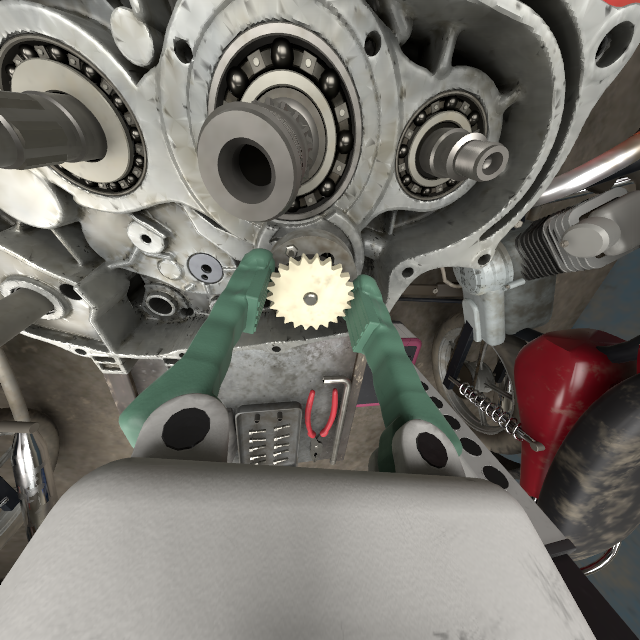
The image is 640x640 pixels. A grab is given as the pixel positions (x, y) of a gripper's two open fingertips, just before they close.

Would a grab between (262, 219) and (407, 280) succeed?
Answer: No

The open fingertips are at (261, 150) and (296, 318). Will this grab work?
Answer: No

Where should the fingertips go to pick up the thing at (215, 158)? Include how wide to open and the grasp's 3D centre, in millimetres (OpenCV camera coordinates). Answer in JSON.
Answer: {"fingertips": [[209, 59], [313, 220]], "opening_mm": 42, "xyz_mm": [-14, -47, 64]}

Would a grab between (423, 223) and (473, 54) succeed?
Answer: Yes

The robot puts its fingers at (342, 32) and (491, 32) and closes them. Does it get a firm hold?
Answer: No

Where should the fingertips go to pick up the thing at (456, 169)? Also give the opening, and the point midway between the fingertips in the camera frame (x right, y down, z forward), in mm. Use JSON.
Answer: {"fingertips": [[430, 200], [475, 95]], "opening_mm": 40, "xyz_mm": [61, -78, 107]}

